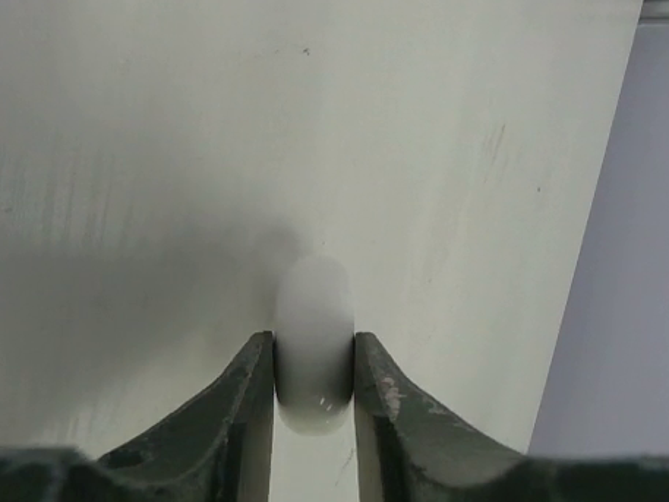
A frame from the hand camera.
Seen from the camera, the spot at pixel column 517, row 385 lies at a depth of 44.7 centimeters.
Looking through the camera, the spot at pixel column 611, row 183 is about 57.7 centimeters away.
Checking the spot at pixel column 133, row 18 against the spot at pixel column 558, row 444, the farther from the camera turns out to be the spot at pixel column 558, row 444.
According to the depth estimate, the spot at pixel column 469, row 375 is 34.3 centimeters from the camera.
